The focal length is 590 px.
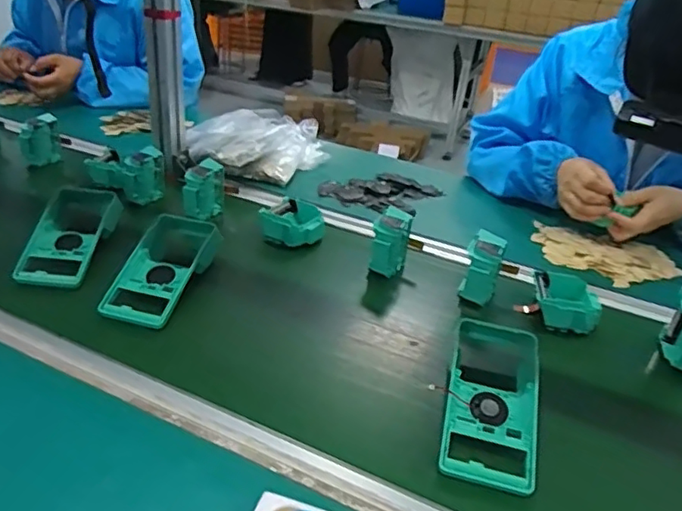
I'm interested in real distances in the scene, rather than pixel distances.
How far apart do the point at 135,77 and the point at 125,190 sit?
54.4 centimetres

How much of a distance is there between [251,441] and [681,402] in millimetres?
486

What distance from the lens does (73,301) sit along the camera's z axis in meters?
0.70

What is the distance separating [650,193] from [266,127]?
0.62 meters

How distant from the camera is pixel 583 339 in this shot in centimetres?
73.2

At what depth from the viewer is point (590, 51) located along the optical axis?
3.293ft

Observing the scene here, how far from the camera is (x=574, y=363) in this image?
0.71 m

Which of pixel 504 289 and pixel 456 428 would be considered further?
pixel 504 289

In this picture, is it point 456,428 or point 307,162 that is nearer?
point 456,428

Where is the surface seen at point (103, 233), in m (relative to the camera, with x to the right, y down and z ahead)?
(-0.318, -0.030, 0.768)

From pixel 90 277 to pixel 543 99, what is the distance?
0.80m

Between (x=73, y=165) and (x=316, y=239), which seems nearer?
(x=316, y=239)

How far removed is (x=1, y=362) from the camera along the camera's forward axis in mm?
566

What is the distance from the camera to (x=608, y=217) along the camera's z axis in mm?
910

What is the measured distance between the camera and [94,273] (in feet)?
2.35

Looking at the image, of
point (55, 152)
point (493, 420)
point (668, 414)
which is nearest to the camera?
point (493, 420)

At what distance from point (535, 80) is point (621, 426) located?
0.64 m

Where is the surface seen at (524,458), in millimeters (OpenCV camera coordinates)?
(160, 178, 529)

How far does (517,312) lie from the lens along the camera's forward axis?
755 mm

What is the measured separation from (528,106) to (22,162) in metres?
0.90

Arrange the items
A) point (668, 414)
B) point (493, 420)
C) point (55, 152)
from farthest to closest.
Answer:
1. point (55, 152)
2. point (668, 414)
3. point (493, 420)

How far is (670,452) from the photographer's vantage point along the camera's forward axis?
2.097 feet

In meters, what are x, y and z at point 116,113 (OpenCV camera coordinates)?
(-0.477, -0.304, 1.226)
